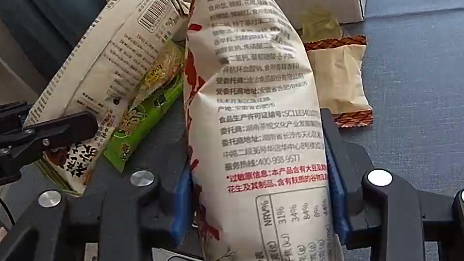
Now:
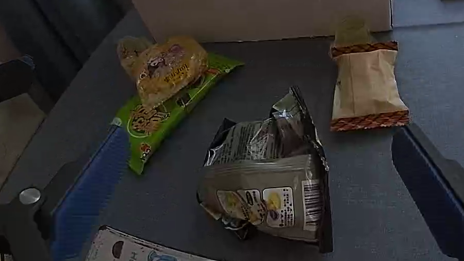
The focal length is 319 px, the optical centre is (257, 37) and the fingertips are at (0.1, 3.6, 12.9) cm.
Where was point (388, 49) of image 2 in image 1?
[356, 44]
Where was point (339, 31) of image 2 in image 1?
[306, 25]
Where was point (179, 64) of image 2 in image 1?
[154, 65]
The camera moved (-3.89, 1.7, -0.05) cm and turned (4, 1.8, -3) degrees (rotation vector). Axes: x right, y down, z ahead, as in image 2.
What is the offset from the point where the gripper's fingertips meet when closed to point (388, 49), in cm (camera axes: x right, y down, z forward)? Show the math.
In image 1: (356, 44)
Lens distortion: too large to triangulate
Depth ~ 25.7 cm
Right of the camera ~ 11.2 cm
Down from the camera ~ 1.1 cm
Offset = (right, down, depth) - fingertips = (11.2, 1.1, 25.7) - (0.1, 3.6, 12.9) = (11.1, -2.5, 12.8) cm
Is that point where the fingertips would close? no
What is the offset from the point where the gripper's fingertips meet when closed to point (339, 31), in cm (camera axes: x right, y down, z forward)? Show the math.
In image 1: (306, 25)
Lens distortion: small
With the camera's turn undone = (306, 25) rotated by (-4, -1.8, 3) degrees = (296, 50)
Disparity in x = 296 - 339 = -43 px
Pixels from centre = 296 - 257 = 39 px
Depth = (focal length * move right - pixels from centre * move ahead) / disparity = (319 * (-3.89) - 39 * (-0.05)) / (-43) = (-1240.91 - (-1.95)) / (-43) = -1238.96 / (-43) = 28.8 cm
Right of the camera ~ 7.6 cm
Down from the camera ~ -0.5 cm
Offset = (right, down, depth) - fingertips = (7.6, -0.5, 28.8) - (0.1, 3.6, 12.9) = (7.5, -4.1, 15.9) cm
Is that point where the fingertips would close? no
